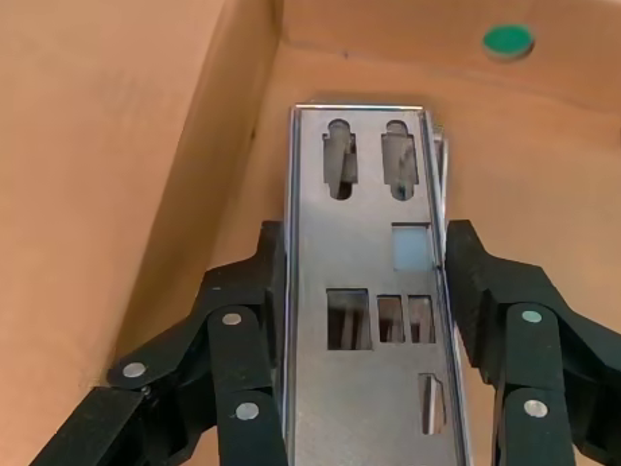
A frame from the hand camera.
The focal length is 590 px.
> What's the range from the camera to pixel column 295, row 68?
9.4 inches.
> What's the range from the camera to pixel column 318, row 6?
8.7 inches.
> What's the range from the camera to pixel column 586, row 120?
9.2 inches.
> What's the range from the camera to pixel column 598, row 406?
4.3 inches.
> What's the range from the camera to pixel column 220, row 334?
4.5 inches.
